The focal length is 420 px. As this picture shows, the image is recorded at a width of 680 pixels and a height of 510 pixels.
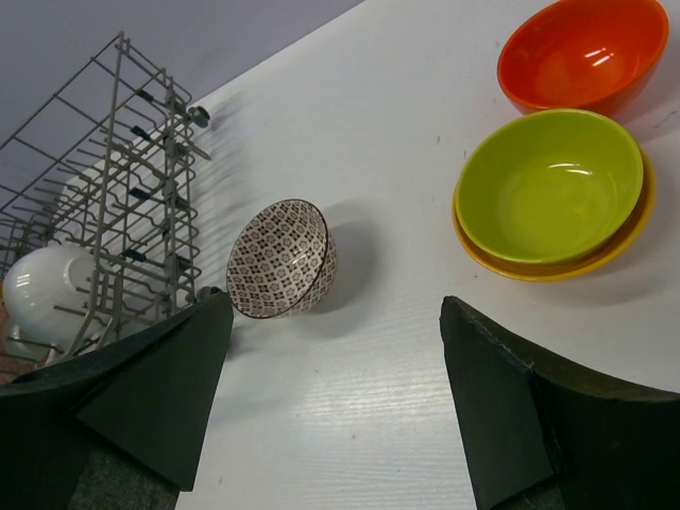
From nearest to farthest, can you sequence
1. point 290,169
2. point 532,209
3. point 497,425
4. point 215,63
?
point 497,425
point 532,209
point 290,169
point 215,63

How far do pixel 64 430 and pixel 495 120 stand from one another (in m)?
0.400

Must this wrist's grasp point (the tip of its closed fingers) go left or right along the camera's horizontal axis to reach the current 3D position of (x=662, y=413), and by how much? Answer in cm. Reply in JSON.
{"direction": "right", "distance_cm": 4.1}

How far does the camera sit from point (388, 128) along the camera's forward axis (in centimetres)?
45.7

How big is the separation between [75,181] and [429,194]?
2.620 ft

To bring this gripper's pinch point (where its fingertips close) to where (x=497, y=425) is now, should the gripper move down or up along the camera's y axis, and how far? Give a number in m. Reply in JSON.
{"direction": "down", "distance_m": 0.020}

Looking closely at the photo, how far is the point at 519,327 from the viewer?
11.98 inches

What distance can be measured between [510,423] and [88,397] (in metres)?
0.079

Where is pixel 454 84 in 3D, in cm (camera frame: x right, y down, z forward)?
(10.9, -17.4, 43.3)

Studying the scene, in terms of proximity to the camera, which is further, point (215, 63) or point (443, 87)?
point (215, 63)

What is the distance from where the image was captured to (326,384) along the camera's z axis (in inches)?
14.49

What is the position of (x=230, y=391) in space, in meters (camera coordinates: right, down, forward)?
(-0.118, 0.138, 0.422)

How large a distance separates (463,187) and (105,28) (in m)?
0.593

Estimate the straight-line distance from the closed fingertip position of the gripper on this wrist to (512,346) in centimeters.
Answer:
6.8

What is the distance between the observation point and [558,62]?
343 mm

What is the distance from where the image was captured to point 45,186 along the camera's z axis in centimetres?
89.0

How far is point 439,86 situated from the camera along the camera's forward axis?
0.442 metres

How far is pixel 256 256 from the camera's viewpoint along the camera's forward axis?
417 mm

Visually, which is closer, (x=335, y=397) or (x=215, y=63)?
(x=335, y=397)

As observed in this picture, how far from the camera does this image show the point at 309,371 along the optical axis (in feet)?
1.257

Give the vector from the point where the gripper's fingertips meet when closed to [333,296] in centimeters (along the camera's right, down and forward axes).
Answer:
(-0.9, 2.3, 25.3)

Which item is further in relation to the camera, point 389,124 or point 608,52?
point 389,124

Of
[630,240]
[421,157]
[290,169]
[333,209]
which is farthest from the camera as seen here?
[290,169]

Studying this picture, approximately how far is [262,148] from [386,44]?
20.4 cm

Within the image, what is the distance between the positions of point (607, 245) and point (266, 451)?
31.4cm

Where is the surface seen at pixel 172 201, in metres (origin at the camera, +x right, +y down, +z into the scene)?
(-0.202, -0.060, 0.486)

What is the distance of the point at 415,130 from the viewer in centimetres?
43.4
